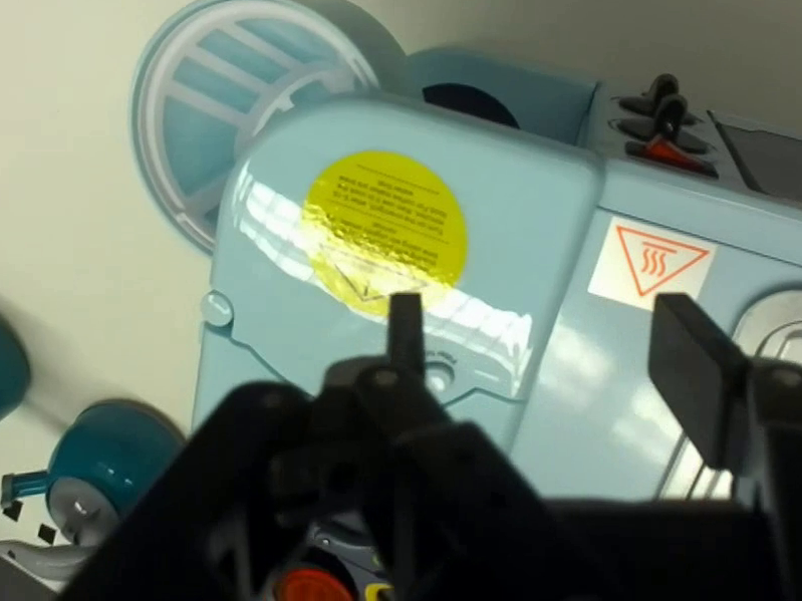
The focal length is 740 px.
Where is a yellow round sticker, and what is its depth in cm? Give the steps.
Location: (382, 223)
Edges: (307, 247), (463, 217)
Apparent size = √((463 - 307)² + (247 - 217)²) = 159 px
True size ≈ 6.3 cm
Distance = focal length · true size / apparent size = 740 · 6.3 / 159 = 29.3 cm
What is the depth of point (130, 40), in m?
0.51
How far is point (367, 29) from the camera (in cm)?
29.5
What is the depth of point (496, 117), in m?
0.43
